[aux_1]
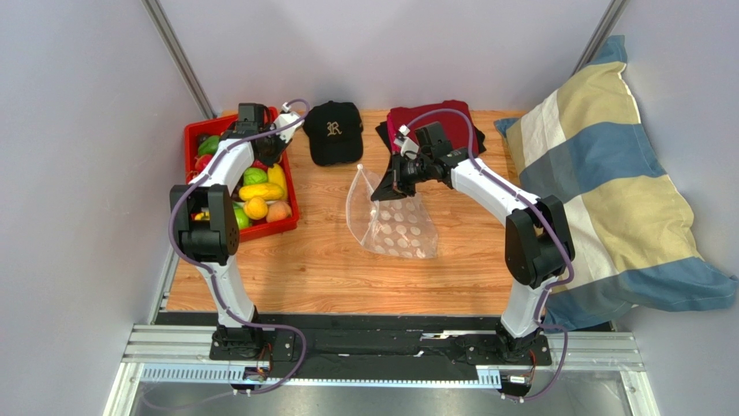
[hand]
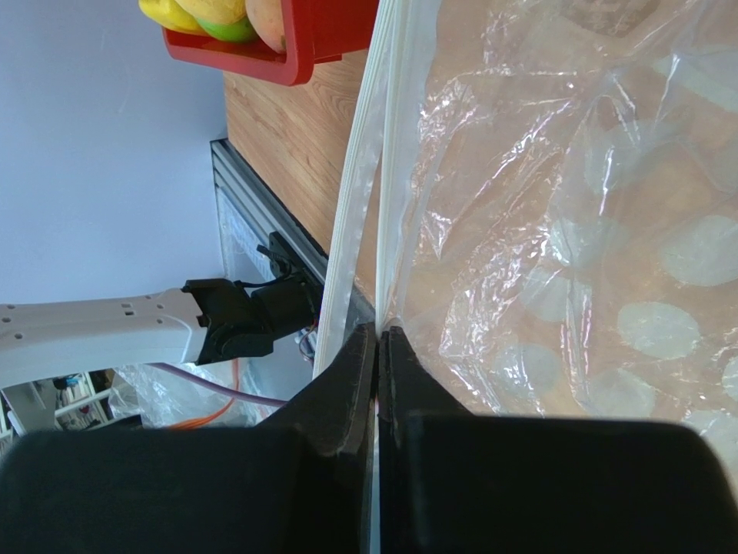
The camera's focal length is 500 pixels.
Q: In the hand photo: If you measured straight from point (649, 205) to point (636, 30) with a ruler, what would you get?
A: 3.0 inches
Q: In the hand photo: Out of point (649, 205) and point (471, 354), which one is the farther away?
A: point (471, 354)
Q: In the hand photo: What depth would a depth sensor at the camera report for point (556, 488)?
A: 1.2 inches
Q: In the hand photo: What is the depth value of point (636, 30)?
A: 8.2 inches
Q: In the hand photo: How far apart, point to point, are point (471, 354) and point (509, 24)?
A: 8.5 inches
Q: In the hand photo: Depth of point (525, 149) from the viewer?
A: 10.8 inches
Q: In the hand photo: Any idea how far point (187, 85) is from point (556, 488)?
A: 29.0 inches
